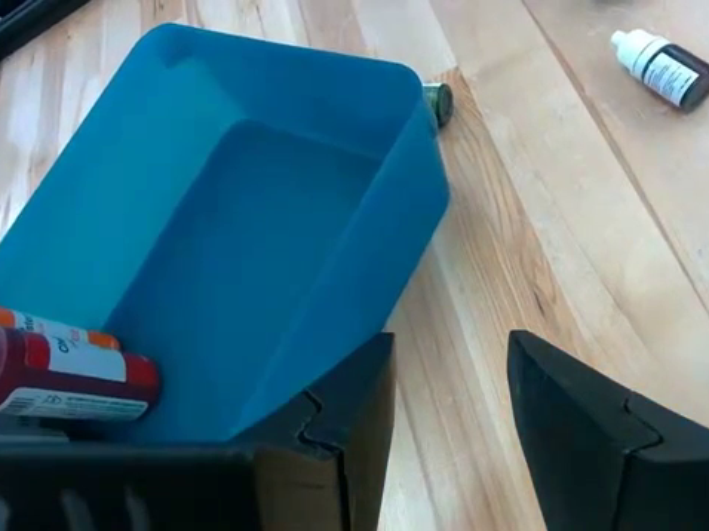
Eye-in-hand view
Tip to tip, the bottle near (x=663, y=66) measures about 5 cm.
